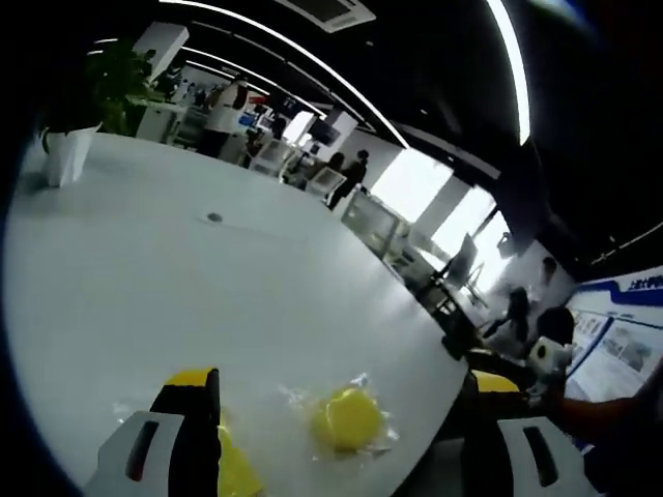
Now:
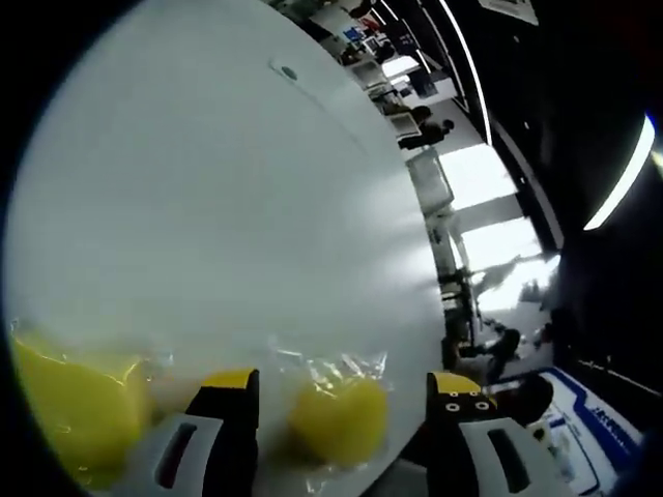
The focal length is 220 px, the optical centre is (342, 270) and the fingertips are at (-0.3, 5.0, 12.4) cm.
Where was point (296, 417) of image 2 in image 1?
[311, 427]
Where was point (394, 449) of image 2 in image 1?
[424, 435]
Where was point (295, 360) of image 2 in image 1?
[302, 392]
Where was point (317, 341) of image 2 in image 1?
[313, 378]
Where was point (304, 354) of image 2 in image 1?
[309, 388]
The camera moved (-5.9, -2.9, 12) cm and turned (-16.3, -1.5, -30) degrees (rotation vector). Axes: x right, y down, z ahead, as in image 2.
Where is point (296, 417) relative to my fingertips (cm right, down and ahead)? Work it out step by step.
In image 1: (311, 427)
Lens distortion: large, but it mostly cancels out here
Without the rotation = (311, 427) rotated by (16.3, 1.5, 30) degrees = (270, 320)
Disparity in y = 320 - 417 = -97 px
Pixels from centre = 320 - 270 = 50 px
Depth = (focal length * move down - pixels from centre * move ahead) / disparity = (220 * (-2.9) - 50 * 12) / (-97) = (-638 - 600) / (-97) = -1238 / (-97) = 12.8 cm
Right of the camera ≈ -3.3 cm
Down from the camera ≈ 10.4 cm
From the fingertips = (right, down, depth) - fingertips = (-3.3, 10.4, 12.8) - (-0.3, 5.0, 12.4) = (-3.0, 5.4, 0.4) cm
Would closing now pinch that exact spot? no
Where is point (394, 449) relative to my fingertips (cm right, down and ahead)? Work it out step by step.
In image 1: (424, 435)
Lens distortion: large, but it mostly cancels out here
Without the rotation = (424, 435) rotated by (16.3, 1.5, 30) degrees = (352, 371)
Disparity in y = 371 - 449 = -78 px
Pixels from centre = 371 - 270 = 101 px
Depth = (focal length * move down - pixels from centre * move ahead) / disparity = (220 * (-2.9) - 101 * 12) / (-78) = (-638 - 1212) / (-78) = -1850 / (-78) = 23.7 cm
Right of the camera ≈ 7.6 cm
Down from the camera ≈ 26.5 cm
From the fingertips = (right, down, depth) - fingertips = (7.6, 26.5, 23.7) - (-0.3, 5.0, 12.4) = (7.9, 21.5, 11.3) cm
Would closing now pinch that exact spot? no
